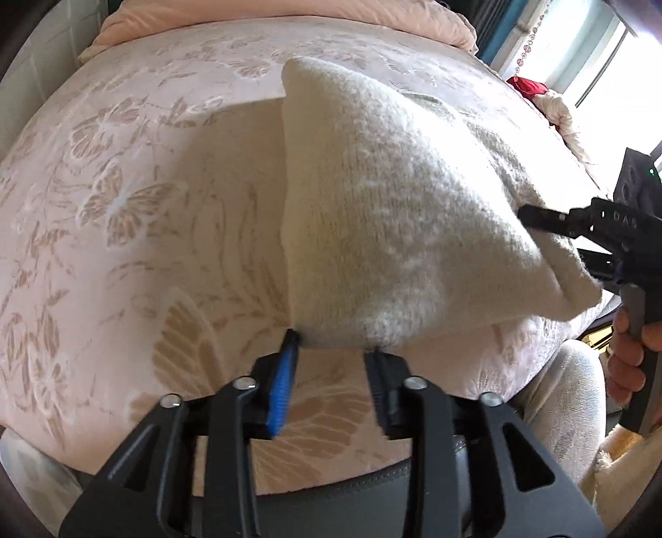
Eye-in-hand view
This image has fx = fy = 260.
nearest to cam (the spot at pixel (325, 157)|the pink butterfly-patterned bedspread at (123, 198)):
the spot at pixel (325, 157)
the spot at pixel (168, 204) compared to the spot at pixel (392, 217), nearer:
the spot at pixel (392, 217)
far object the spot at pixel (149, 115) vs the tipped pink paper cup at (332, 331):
not visible
